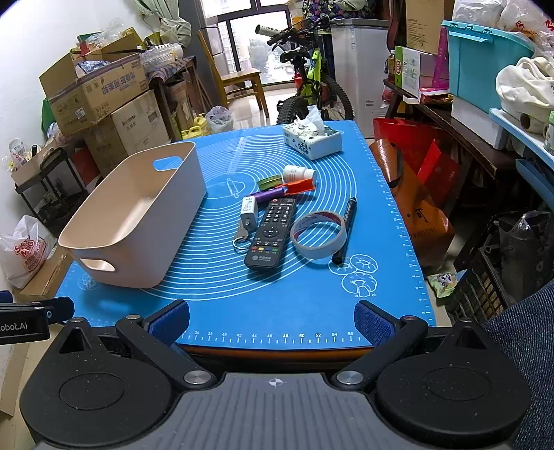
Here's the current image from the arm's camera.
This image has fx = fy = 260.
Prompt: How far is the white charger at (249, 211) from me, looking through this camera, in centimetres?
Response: It's about 42.2 centimetres away.

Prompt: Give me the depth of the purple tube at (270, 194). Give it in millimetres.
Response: 466 millimetres.

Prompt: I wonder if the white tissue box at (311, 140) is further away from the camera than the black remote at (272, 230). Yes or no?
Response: Yes.

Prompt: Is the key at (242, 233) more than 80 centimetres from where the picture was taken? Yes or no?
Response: No.

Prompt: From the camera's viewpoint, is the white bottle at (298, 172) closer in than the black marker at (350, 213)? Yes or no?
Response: No.

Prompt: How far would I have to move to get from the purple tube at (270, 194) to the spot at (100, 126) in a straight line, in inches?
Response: Just about 40.0 inches.

